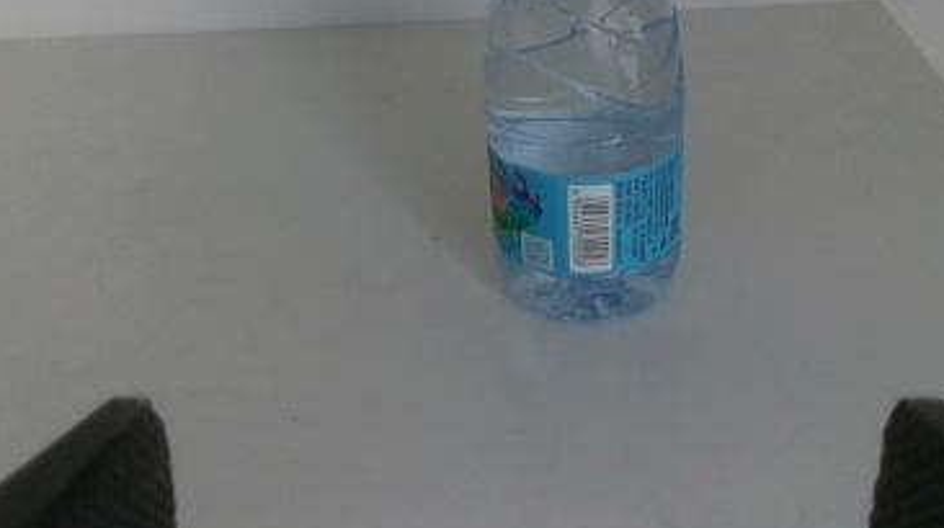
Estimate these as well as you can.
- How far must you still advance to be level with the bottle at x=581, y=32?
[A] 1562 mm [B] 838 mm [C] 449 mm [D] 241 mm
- D
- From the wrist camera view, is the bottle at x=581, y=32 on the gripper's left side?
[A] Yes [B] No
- B
